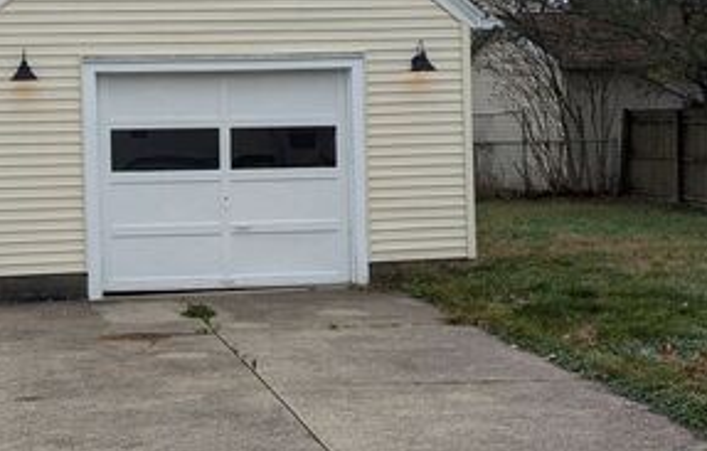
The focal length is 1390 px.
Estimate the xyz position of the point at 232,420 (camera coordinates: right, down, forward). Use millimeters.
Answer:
(-683, 1098, 7872)

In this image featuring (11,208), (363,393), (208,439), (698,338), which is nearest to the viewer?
(208,439)

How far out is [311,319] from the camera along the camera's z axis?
1196 centimetres

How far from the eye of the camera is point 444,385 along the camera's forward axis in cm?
895

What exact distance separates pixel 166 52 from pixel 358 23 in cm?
197

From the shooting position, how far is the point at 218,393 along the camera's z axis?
8.67 meters

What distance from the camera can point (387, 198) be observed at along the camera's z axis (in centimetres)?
1419

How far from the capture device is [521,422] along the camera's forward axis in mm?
7855

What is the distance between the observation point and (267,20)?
13676 mm

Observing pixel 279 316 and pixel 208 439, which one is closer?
pixel 208 439

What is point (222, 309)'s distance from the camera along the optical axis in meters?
12.6

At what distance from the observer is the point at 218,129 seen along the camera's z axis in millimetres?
13757

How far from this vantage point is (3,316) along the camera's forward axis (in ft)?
40.1

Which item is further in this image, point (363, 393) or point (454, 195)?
point (454, 195)

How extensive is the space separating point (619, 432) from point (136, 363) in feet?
11.9

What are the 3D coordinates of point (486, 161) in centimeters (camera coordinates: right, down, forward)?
(310, -152, 3341)

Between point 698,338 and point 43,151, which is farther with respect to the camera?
point 43,151

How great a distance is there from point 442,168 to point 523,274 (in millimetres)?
1350

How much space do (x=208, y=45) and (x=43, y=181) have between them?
2.08 metres

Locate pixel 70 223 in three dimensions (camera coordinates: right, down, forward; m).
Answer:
(-2.75, -0.02, 13.34)

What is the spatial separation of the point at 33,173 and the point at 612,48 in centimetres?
1893

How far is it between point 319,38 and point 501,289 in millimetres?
3027

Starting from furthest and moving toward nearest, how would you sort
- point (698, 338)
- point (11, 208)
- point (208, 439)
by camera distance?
point (11, 208) → point (698, 338) → point (208, 439)
